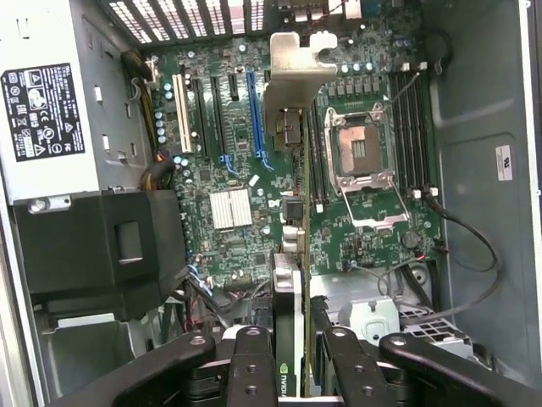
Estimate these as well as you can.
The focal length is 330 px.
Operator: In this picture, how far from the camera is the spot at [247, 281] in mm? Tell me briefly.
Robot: Looking through the camera, the spot at [247, 281] is about 396 millimetres away.
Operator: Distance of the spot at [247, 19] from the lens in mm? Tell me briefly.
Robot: Seen from the camera, the spot at [247, 19] lies at a depth of 341 millimetres.
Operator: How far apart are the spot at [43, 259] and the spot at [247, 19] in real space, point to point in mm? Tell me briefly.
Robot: As the crow flies, the spot at [43, 259] to the spot at [247, 19] is 290 millimetres.
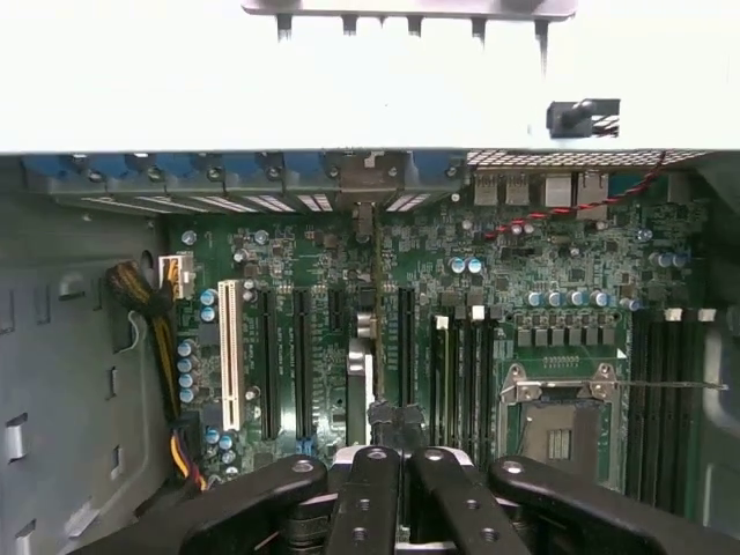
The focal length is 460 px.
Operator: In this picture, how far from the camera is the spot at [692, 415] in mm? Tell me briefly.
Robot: Looking through the camera, the spot at [692, 415] is about 281 millimetres away.
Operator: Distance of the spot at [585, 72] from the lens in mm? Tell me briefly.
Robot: Seen from the camera, the spot at [585, 72] lies at a depth of 282 millimetres.
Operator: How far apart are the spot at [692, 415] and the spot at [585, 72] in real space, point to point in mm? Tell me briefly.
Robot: As the crow flies, the spot at [692, 415] to the spot at [585, 72] is 225 millimetres.
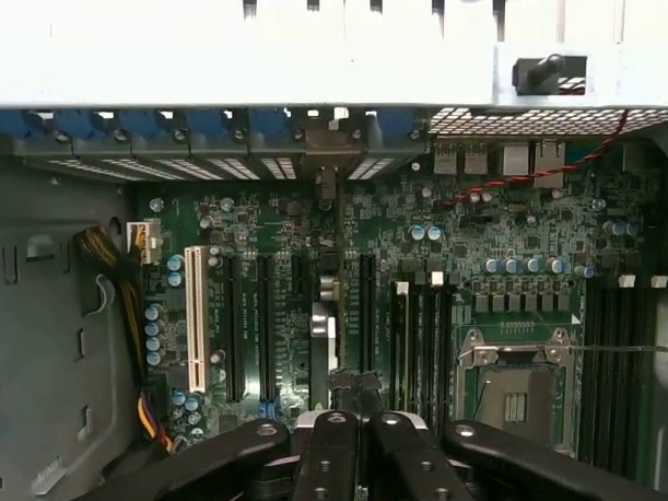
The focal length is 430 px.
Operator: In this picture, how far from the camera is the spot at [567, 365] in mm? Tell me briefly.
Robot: Looking through the camera, the spot at [567, 365] is about 271 millimetres away.
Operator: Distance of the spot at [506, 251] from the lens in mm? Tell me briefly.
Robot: Seen from the camera, the spot at [506, 251] lies at a depth of 266 millimetres.
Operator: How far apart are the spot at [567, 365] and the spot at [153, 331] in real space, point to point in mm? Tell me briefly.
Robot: As the crow flies, the spot at [567, 365] to the spot at [153, 331] is 257 millimetres.
